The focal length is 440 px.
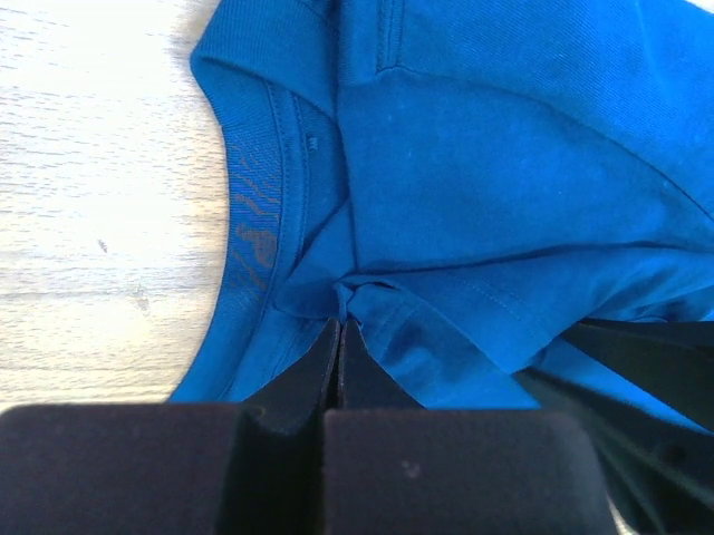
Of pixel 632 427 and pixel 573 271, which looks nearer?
pixel 632 427

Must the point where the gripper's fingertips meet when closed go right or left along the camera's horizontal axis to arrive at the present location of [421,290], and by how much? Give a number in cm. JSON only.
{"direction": "right", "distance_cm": 3.0}

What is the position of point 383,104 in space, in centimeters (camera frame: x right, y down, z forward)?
(0.8, -5.5, 14.3)

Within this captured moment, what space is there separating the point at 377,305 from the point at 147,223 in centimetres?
8.8

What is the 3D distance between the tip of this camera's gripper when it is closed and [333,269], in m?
0.03

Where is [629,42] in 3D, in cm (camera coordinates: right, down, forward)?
(8.8, -7.5, 14.1)

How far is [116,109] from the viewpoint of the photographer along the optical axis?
0.13 metres

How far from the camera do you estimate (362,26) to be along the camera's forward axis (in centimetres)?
12.7

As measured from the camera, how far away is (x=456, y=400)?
187 mm

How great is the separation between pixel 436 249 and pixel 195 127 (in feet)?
0.32

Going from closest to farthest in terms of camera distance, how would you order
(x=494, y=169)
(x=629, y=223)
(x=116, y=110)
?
(x=116, y=110) < (x=494, y=169) < (x=629, y=223)

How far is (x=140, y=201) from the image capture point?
14.5cm

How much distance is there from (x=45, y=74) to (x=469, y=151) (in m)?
0.13

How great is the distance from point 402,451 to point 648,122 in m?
0.17

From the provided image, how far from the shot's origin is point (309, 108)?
0.470ft

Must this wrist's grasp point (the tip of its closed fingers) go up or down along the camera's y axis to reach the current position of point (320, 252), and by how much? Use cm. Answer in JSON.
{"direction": "up", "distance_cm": 2.6}

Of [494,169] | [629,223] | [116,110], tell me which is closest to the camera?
[116,110]

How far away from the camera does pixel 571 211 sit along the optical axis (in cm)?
17.7

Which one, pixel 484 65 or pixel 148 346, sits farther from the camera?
pixel 148 346

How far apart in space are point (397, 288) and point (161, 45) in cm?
11.1

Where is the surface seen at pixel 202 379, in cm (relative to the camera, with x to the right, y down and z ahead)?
(-6.5, 4.4, 18.0)

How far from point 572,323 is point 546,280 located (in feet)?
0.09

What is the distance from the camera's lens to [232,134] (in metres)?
0.14

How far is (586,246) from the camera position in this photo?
0.19 m

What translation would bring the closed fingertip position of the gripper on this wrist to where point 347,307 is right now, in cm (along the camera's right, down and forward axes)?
(0.2, -0.6, 1.8)

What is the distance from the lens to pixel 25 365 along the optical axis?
0.527ft

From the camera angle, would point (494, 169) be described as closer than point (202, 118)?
No
